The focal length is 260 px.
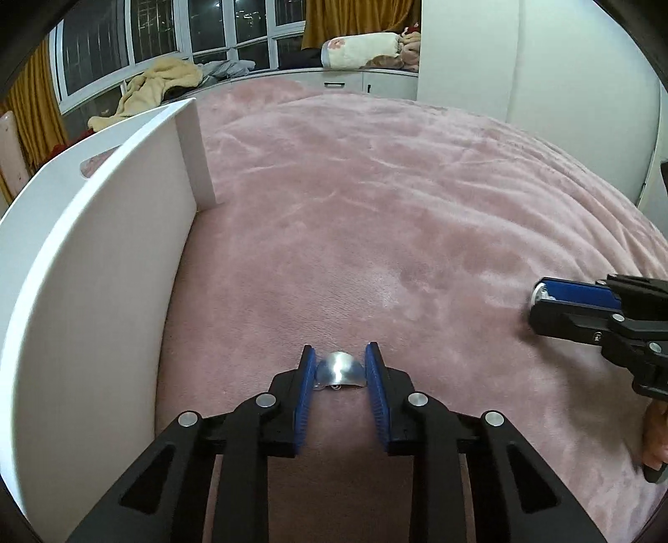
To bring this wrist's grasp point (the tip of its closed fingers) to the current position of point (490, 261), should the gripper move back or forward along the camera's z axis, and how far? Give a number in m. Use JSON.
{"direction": "forward", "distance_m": 0.019}

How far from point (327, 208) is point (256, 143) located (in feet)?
0.560

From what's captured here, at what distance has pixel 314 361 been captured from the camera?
0.112 m

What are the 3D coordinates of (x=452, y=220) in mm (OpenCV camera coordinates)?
(88, -51, 175)

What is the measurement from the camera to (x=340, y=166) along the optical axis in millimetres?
225

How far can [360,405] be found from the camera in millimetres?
105

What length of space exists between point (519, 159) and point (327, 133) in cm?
26.2

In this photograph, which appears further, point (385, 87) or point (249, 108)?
point (385, 87)

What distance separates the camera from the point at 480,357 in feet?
0.368

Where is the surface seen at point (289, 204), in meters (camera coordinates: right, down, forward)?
(-0.036, -0.065, 0.188)

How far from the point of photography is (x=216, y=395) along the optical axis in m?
0.105

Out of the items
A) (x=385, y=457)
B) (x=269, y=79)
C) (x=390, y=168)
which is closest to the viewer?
(x=385, y=457)

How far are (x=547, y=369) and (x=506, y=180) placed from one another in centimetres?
20.9

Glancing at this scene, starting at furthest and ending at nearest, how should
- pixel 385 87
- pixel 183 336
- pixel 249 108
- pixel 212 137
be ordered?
1. pixel 385 87
2. pixel 249 108
3. pixel 212 137
4. pixel 183 336

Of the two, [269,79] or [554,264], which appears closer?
[554,264]

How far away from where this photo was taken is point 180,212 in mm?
154

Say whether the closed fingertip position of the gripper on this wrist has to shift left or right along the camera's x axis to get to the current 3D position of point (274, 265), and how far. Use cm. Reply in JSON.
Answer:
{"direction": "left", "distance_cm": 3.7}

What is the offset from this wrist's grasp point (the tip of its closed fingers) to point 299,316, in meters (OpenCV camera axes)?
(-0.019, -0.020, 0.000)

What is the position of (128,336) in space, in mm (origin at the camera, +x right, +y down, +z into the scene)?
(-95, 22, 87)

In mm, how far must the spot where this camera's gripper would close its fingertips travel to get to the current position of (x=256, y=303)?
51

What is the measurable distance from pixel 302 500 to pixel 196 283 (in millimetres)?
134

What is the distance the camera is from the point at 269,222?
0.174 metres

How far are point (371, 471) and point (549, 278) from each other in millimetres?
139

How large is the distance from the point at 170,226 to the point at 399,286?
0.486ft

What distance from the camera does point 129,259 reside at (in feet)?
0.294

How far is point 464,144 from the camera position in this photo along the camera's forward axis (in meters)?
0.272

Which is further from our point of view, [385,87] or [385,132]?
[385,87]
